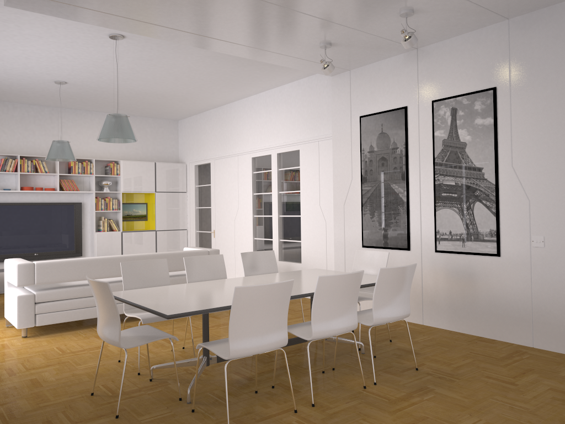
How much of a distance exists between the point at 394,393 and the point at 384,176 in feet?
10.5

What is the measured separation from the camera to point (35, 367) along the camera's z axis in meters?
4.47

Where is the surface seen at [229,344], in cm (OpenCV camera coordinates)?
(-34, 91, 310)

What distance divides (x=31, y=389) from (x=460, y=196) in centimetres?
455

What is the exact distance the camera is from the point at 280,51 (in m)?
5.94

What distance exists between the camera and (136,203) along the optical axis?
10.5m

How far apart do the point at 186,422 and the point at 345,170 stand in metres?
4.36

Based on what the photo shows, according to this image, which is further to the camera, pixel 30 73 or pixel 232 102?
pixel 232 102

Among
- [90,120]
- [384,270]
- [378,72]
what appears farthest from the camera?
[90,120]

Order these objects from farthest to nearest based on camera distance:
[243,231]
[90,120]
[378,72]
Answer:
[90,120] → [243,231] → [378,72]

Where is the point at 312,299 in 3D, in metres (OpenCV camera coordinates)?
(0.29, 0.95, 4.78)

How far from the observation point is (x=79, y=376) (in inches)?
165

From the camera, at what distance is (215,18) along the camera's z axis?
4888 millimetres

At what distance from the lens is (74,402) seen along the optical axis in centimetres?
362

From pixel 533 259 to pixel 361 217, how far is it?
231 cm

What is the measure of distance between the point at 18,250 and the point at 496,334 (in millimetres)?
8143

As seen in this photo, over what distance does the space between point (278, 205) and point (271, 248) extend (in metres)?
0.79

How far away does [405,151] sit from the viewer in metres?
6.05

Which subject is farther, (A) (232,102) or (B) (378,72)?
(A) (232,102)

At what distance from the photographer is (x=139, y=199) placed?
34.7 feet

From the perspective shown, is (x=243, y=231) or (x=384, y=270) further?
(x=243, y=231)

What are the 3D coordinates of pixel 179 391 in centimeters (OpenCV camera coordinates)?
(-76, 141, 362)

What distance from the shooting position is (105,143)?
10.3m
